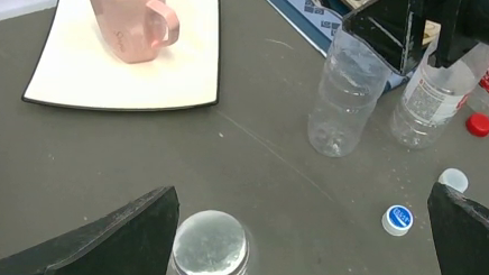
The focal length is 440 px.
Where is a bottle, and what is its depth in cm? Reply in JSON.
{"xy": [356, 74], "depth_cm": 41.8}
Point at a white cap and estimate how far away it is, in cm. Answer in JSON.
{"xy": [398, 218], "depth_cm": 46.9}
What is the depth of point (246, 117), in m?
0.537
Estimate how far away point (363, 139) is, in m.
0.543
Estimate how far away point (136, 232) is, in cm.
11.6
